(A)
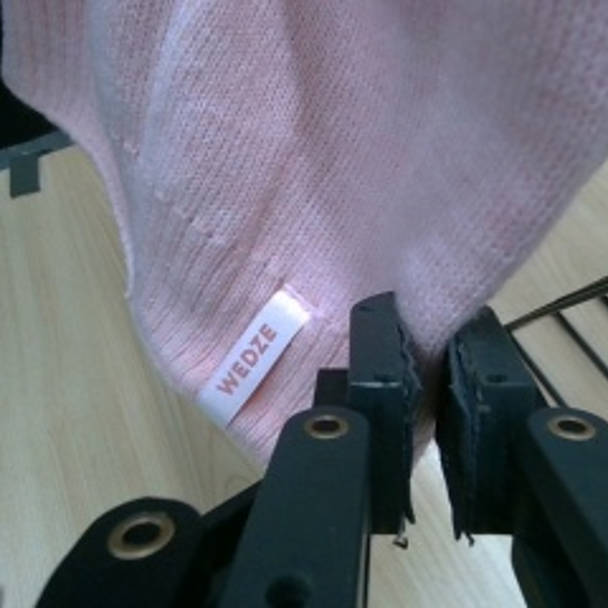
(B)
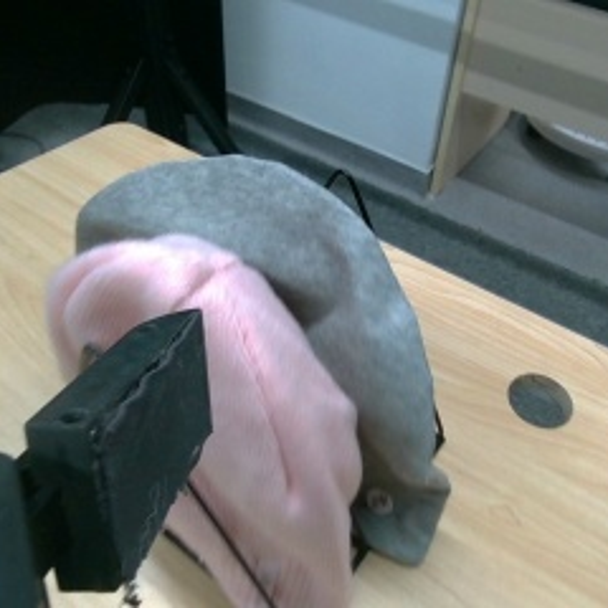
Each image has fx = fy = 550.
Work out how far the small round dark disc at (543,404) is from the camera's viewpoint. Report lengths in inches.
~16.4 inches

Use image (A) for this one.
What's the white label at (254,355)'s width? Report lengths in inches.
~0.5 inches

